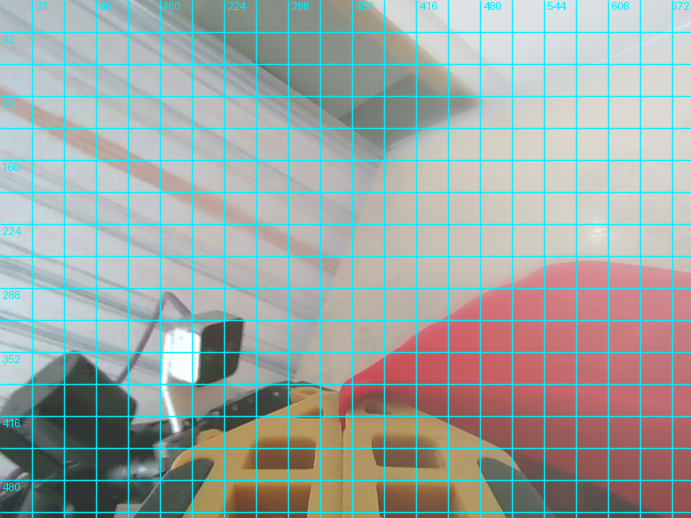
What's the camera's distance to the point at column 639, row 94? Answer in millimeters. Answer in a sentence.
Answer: The camera is separated from the point at column 639, row 94 by 416 mm.
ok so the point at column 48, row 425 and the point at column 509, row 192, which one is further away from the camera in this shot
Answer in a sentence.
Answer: Of the point at column 48, row 425 and the point at column 509, row 192, the camera is farther from the point at column 509, row 192.
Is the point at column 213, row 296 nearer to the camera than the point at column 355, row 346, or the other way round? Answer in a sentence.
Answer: Of the point at column 355, row 346 and the point at column 213, row 296, the shallower in depth is the point at column 355, row 346.
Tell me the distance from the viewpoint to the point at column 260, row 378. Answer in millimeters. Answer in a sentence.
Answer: The distance from the camera to the point at column 260, row 378 is 806 mm.
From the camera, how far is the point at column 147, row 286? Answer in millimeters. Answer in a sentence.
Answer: Along the camera's viewing axis, the point at column 147, row 286 is 718 mm out.
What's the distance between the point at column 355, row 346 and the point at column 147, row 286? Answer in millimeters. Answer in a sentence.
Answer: From the point at column 355, row 346 to the point at column 147, row 286 it is 369 mm.
